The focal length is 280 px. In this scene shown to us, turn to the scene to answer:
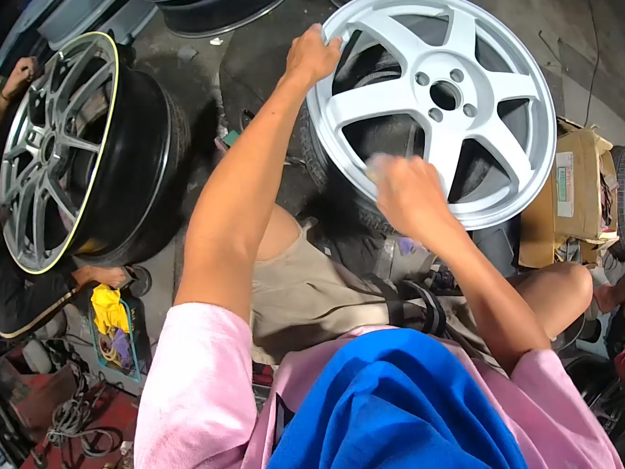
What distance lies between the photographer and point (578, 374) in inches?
26.42

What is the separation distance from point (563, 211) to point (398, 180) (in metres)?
0.619

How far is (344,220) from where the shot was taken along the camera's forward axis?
74.2 cm

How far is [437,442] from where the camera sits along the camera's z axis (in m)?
0.125

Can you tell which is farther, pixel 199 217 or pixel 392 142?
pixel 392 142

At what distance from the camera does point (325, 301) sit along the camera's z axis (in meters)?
0.400

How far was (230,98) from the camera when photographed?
2.450 feet

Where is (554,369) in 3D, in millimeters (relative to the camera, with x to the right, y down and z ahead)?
(266, 150, 201)

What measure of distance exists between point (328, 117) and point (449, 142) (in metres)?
0.186

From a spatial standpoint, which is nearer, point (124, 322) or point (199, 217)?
point (199, 217)

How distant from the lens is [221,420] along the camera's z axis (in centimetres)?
15.1

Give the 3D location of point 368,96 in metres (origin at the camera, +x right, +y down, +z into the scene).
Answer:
(0.074, -0.205, 0.377)

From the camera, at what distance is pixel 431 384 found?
0.220 meters

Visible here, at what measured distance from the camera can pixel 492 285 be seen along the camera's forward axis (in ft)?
0.860

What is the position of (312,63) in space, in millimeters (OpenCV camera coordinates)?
(-11, -223, 321)

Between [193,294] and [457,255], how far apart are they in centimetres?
26.1

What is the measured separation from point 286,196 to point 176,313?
0.576 meters

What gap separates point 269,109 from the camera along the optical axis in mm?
298

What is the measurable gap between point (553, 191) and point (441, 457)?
80.8 cm

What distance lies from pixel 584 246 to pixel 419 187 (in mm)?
887
